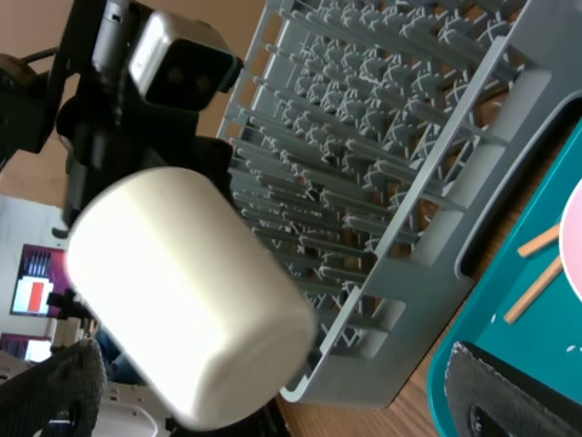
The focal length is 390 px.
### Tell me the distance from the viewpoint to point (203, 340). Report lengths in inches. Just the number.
5.0

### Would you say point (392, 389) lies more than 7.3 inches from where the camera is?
yes

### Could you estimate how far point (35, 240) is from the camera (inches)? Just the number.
104.0

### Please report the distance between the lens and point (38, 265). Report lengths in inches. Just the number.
103.1

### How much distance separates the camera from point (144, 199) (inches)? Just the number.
5.8

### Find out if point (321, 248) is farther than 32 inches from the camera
no

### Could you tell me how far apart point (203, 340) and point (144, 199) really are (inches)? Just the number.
2.3

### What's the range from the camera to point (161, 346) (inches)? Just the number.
5.2

